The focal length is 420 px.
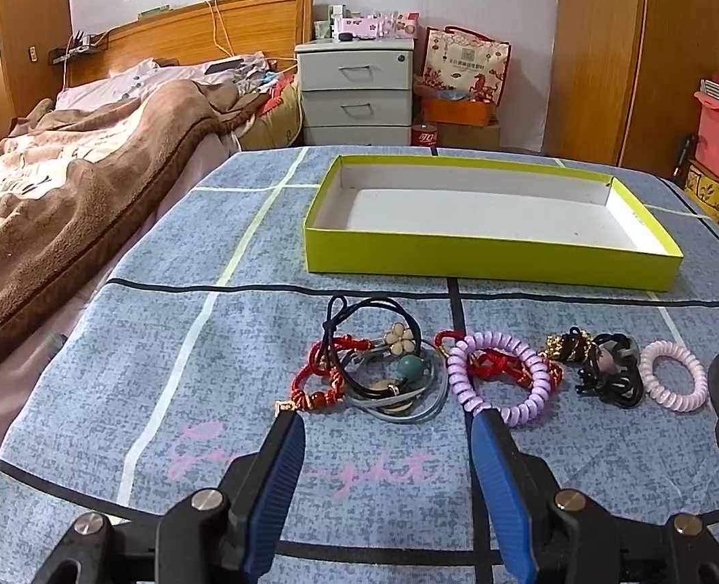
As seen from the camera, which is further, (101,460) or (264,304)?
(264,304)

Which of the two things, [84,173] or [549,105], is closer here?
[84,173]

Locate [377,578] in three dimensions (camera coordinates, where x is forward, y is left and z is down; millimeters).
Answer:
(125, -5, 103)

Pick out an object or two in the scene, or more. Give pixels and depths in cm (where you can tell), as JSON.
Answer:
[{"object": "empty lime-green box lid", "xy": [488, 256], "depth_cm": 25.8}, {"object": "purple coil band", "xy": [501, 378]}, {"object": "brown blanket", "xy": [20, 225]}, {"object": "pink coil band", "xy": [674, 376]}]

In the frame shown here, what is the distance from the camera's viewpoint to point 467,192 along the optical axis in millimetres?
381

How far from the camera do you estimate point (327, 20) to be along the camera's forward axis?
1518mm

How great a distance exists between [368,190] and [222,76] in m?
1.318

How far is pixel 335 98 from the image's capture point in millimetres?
1329

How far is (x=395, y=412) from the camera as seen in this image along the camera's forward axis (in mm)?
190

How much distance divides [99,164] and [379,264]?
0.753m

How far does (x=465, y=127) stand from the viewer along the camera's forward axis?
5.131 feet

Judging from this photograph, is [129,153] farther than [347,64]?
No

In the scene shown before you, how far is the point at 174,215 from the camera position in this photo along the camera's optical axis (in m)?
0.367

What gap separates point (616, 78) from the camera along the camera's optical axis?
36.02 inches

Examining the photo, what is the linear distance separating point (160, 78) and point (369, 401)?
1.733 meters

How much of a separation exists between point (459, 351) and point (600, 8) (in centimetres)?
138.3

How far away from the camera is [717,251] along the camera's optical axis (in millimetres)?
299

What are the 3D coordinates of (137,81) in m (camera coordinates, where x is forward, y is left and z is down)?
(1.440, 0.958, -0.906)
